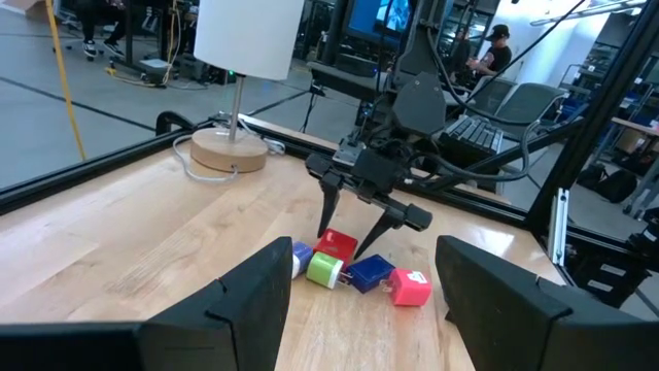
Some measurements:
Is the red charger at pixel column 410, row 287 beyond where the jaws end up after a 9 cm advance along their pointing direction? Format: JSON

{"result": true}

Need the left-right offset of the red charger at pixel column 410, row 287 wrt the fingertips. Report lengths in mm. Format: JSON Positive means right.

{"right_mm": 77}

